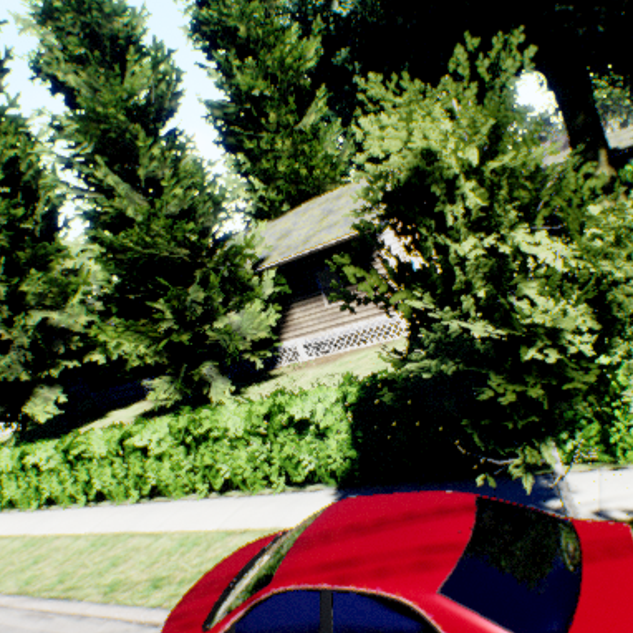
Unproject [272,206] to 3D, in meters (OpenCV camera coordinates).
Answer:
(-2.24, -5.56, 27.33)

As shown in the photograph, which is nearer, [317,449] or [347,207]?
[317,449]

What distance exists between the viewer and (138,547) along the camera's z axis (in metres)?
9.74

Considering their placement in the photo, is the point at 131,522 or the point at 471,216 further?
the point at 131,522

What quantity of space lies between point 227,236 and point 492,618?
1957 centimetres

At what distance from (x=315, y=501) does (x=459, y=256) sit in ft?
20.1

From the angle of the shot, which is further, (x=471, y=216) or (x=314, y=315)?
(x=314, y=315)

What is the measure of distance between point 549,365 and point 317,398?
5183 mm

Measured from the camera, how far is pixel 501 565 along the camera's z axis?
3.89 metres

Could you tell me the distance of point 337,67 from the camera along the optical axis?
3149cm

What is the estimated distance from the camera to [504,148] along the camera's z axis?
4.72 meters

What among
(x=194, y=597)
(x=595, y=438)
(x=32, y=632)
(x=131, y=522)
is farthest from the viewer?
(x=131, y=522)

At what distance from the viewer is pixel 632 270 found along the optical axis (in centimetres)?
397

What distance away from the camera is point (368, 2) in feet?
87.5

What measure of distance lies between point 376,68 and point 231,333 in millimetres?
17674

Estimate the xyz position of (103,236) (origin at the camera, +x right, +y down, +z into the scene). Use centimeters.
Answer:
(-742, -277, 1862)

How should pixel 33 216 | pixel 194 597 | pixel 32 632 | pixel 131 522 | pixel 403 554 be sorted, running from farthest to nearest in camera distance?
pixel 33 216 > pixel 131 522 > pixel 32 632 > pixel 194 597 > pixel 403 554

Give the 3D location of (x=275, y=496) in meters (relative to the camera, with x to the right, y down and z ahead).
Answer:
(-0.77, 3.42, 9.89)

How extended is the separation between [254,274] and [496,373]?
18611mm

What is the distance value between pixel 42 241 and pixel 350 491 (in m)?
24.0

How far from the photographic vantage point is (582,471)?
7178 mm

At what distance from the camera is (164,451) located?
37.4 ft

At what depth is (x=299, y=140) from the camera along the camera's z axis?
27.2m
